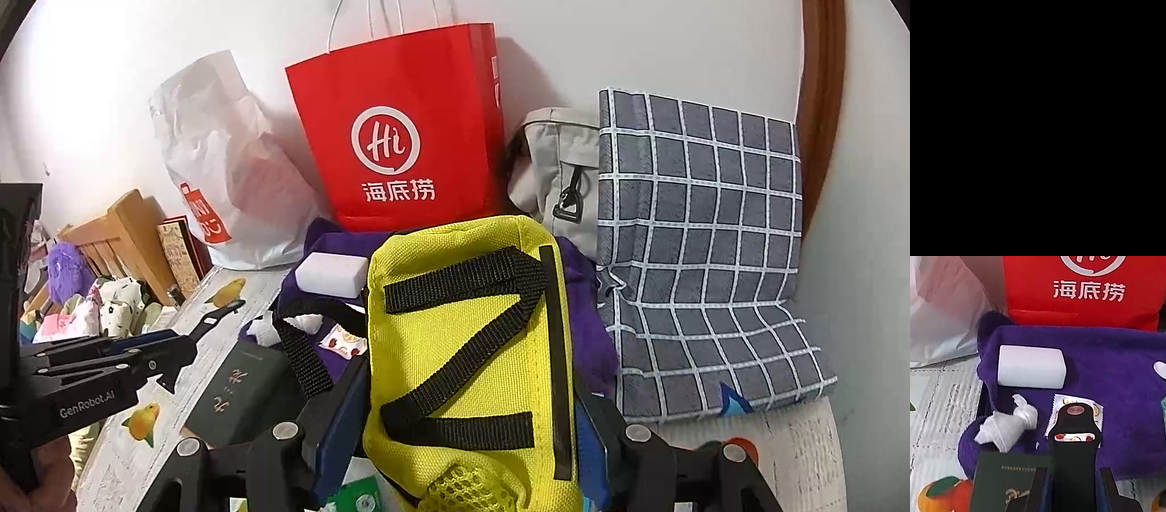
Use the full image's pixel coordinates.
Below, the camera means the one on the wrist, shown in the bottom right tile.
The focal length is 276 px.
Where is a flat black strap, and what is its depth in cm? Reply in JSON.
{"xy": [1072, 435], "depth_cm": 13.5}
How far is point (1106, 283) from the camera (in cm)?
33.9
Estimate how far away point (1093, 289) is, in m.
0.35
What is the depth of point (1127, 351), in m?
0.40
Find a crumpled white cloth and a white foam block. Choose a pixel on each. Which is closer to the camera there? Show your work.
Crumpled white cloth: at (1007, 428), depth: about 25.8 cm
White foam block: at (1032, 365), depth: about 32.4 cm
Comparison: 25.8 < 32.4
Closer to the camera: crumpled white cloth
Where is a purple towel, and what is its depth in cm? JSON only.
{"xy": [1122, 363], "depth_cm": 39.0}
